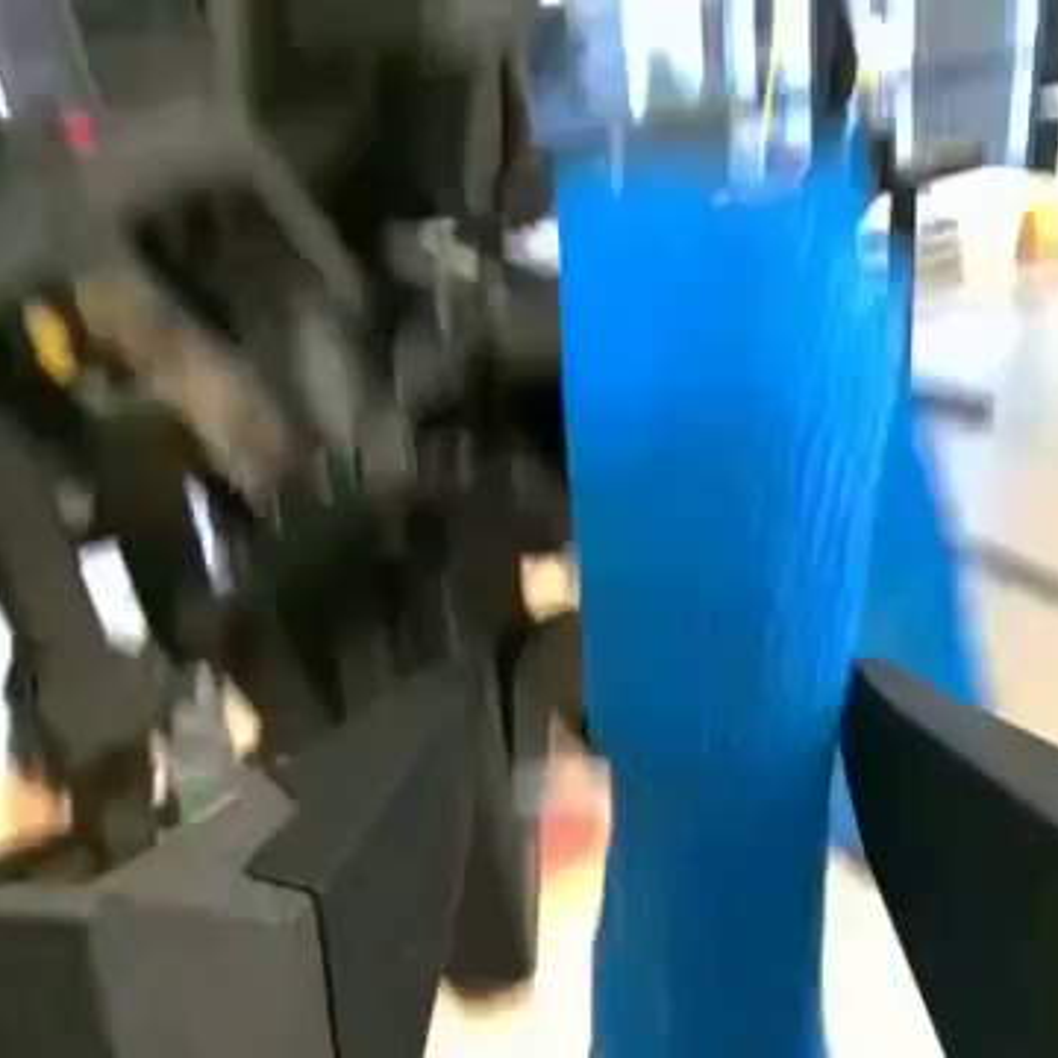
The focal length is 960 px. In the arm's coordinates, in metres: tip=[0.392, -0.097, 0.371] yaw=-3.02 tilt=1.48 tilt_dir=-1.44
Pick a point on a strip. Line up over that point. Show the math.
Strip: pixel (721, 592)
Going straight down, the gripper lands at: (665, 695)
Error right in the picture ≈ 0.007 m
Error up in the picture ≈ -0.011 m (as if seen from straight overhead; perspective puts the point's pixel above the landing spot)
Picture right, in the arm's axes = (cos(yaw), sin(yaw)) = (cos(-3.02), sin(-3.02)) = (-0.993, -0.121)
Picture up, in the arm's axes = (-sin(yaw), cos(yaw)) = (0.121, -0.993)
Move = error right * picture right + error up * picture up = 0.007 * (-0.993, -0.121) + (-0.011) * (0.121, -0.993) = (-0.008, 0.010) m
Target = tip + move = (0.392, -0.097) + (-0.008, 0.010) = (0.384, -0.087) m
Length of the move = sqrt((-0.008)^2 + 0.010^2) = 0.013 m
Lined up before the move (within 0.02 m)? 0.013 < 0.02, so yes
